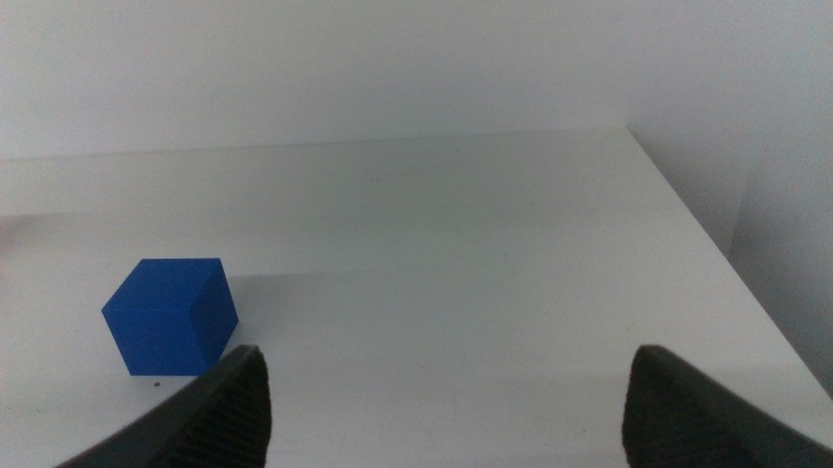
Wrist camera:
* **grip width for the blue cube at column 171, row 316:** 76 mm
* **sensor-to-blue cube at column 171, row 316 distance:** 317 mm
